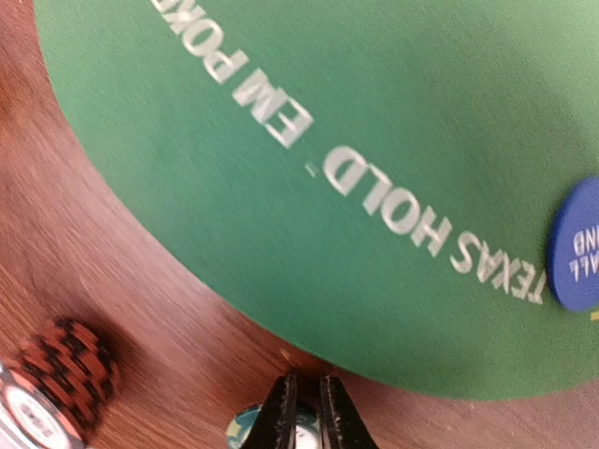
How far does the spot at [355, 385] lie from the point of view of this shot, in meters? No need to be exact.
0.09 meters from the camera.

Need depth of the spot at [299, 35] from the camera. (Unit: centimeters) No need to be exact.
I'd estimate 7 centimeters.

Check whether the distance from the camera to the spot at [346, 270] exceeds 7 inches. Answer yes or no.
no

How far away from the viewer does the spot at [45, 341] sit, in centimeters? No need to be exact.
It's about 7 centimeters away.

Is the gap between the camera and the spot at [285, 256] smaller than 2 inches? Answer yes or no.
no

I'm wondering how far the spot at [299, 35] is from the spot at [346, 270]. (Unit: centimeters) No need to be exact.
Approximately 6 centimeters.

